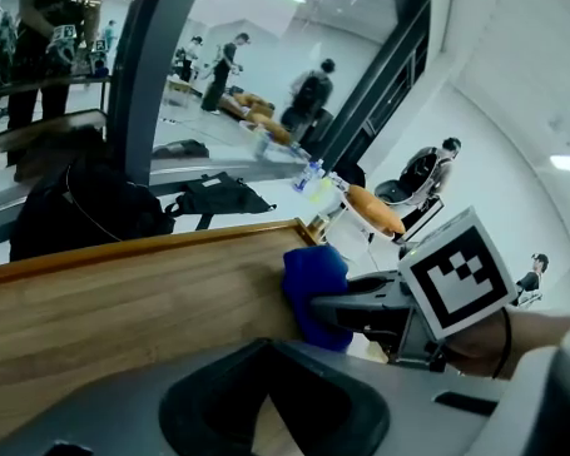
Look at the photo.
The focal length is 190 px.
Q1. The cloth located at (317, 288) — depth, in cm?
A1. 21.0

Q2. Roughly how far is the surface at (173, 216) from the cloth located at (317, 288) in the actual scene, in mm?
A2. 548

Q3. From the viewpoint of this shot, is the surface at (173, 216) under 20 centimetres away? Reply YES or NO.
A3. NO.

